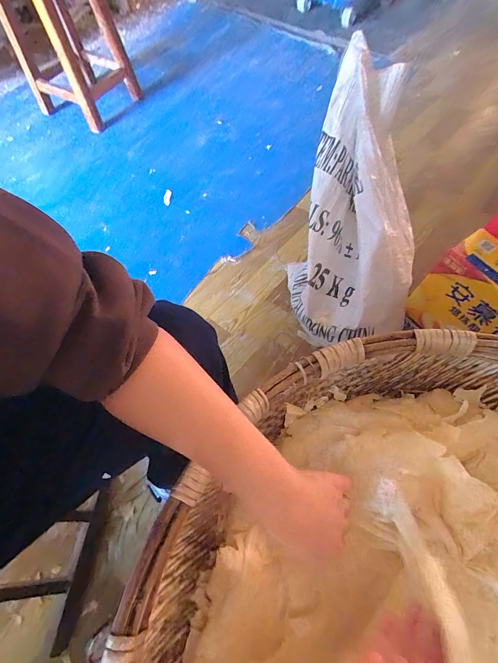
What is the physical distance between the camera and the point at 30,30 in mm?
1136

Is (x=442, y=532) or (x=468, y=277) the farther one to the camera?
(x=468, y=277)

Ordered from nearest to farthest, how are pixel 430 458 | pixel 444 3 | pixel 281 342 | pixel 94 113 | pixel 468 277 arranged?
pixel 430 458, pixel 468 277, pixel 281 342, pixel 94 113, pixel 444 3

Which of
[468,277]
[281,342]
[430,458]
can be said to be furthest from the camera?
[281,342]

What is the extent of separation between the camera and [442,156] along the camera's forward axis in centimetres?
125.6

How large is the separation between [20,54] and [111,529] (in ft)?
5.953

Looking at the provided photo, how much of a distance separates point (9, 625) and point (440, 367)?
36.50 inches

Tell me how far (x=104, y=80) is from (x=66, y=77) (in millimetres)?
331

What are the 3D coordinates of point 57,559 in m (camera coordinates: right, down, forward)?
(-0.405, 0.482, 0.647)

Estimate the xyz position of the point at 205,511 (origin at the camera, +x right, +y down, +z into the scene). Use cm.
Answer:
(-5.3, 21.9, 37.2)

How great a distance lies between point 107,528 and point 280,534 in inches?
22.18

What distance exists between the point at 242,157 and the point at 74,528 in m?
1.467

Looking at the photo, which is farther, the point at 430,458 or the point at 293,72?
the point at 293,72

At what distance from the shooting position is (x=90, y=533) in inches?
26.49

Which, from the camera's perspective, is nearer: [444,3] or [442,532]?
[442,532]

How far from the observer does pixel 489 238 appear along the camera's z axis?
59.6 cm

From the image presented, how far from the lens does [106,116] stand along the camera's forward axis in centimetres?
145.8

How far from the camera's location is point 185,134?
1.546m

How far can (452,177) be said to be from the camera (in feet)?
4.149

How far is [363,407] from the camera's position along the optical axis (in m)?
0.425

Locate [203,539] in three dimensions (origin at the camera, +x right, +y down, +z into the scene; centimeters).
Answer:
(-5.6, 25.6, 37.7)

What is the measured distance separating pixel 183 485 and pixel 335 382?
244mm

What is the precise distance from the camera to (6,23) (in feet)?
3.806
